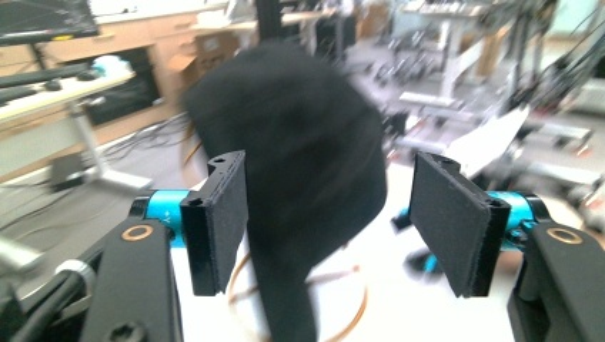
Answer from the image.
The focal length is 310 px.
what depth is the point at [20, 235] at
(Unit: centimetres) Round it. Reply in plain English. The point at [20, 235] appears at a camera distance of 145 centimetres.
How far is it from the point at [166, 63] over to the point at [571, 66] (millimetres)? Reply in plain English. A string stretched from the point at [166, 63] to the point at [571, 66] would measure 3210 millimetres.
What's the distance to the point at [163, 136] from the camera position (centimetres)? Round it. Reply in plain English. The range from the camera to the point at [163, 136] is 241 centimetres.
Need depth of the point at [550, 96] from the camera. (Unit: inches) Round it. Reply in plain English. Measured from the camera, the point at [550, 96] is 97 inches away.
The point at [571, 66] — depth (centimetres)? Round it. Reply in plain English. The distance between the lens and the point at [571, 66] is 243 centimetres.
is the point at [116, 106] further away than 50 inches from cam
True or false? True
